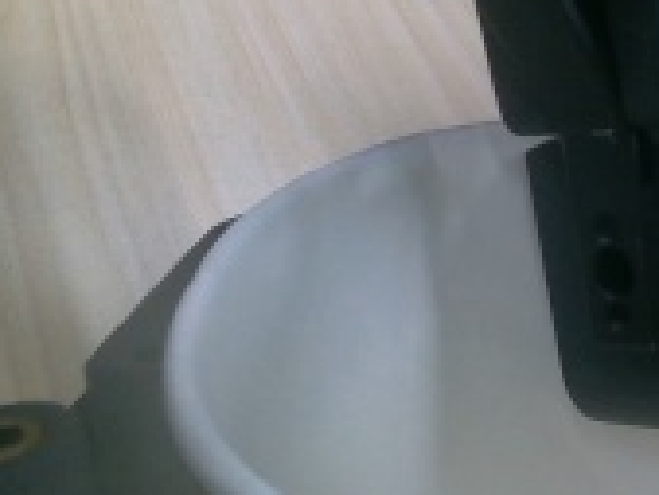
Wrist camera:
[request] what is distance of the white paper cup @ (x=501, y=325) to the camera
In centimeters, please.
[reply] Estimated at 9.6 cm.
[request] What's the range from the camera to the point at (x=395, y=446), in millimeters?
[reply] I'd say 97 mm.
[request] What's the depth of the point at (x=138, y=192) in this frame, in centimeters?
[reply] Looks like 21.5 cm.
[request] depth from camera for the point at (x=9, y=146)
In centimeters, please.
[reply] Maybe 21.4 cm.
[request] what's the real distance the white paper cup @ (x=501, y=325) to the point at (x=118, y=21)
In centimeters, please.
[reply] Looks like 18.5 cm.
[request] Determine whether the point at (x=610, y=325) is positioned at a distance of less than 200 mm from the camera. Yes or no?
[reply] Yes.
